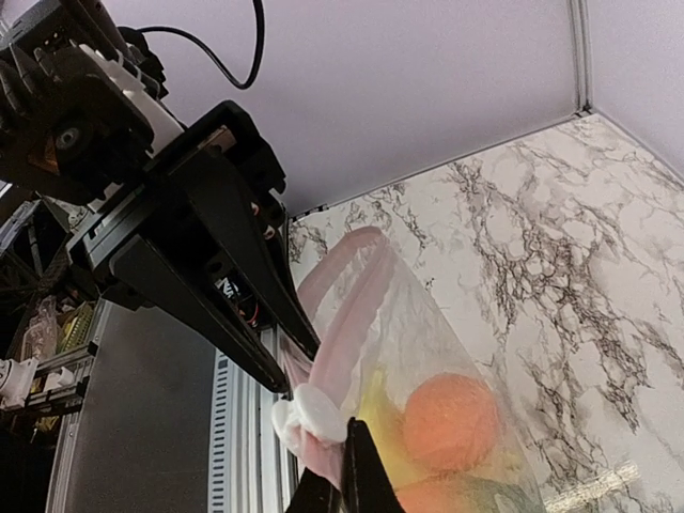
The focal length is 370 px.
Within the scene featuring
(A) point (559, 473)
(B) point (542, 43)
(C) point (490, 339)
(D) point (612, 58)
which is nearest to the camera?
(A) point (559, 473)

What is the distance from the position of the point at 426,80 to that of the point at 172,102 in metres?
0.47

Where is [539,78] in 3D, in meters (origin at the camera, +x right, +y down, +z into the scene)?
(0.430, -0.365, 0.628)

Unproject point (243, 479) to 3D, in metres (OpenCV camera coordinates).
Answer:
(-0.116, 0.292, 0.408)

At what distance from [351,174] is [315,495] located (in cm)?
71.7

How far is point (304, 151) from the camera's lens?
703 millimetres

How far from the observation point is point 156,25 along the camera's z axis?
0.50 m

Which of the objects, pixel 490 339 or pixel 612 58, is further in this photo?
pixel 612 58

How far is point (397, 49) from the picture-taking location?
583 millimetres

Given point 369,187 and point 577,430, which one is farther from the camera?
point 369,187

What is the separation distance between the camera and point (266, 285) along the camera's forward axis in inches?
4.98

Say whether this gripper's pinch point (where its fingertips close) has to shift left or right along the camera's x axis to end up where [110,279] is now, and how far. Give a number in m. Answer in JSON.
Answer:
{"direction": "left", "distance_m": 0.094}

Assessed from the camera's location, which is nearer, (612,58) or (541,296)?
(541,296)

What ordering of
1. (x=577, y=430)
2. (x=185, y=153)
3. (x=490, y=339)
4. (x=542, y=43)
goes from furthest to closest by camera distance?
(x=542, y=43), (x=490, y=339), (x=577, y=430), (x=185, y=153)

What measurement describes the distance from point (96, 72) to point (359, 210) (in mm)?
619

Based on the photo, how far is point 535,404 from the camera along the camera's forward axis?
1.114 feet

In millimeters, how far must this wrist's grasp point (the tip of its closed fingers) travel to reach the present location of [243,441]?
425

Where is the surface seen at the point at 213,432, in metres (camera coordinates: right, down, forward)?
(-0.173, 0.258, 0.473)

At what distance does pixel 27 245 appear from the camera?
2722 mm

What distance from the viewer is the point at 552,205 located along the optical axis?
50.4 cm

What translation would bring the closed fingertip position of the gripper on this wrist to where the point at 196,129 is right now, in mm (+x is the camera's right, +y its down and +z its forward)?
(-58, -103, 47)

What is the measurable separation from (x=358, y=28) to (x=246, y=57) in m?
0.20

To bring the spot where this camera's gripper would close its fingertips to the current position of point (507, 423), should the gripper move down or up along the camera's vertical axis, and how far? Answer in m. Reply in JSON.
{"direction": "down", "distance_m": 0.132}

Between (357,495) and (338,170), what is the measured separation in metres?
0.71

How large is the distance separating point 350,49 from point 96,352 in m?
0.83

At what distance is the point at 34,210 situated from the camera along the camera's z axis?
281.8 cm

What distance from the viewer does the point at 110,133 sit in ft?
0.30
